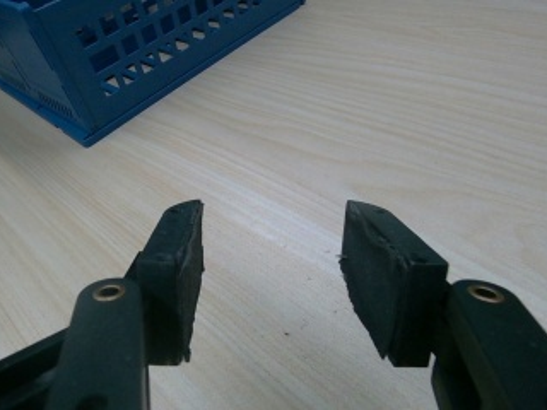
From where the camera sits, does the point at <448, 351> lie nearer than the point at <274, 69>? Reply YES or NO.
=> YES.
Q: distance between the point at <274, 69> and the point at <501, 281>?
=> 21.8 cm.
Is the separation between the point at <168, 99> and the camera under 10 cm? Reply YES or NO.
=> NO.
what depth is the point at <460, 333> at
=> 6.5 cm.
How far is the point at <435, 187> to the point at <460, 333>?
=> 14.6 cm.
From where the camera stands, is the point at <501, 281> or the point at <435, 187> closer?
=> The point at <501, 281>.
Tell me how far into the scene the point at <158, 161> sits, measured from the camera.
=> 23.7 cm.
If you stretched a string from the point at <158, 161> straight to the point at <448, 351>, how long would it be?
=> 20.5 cm.
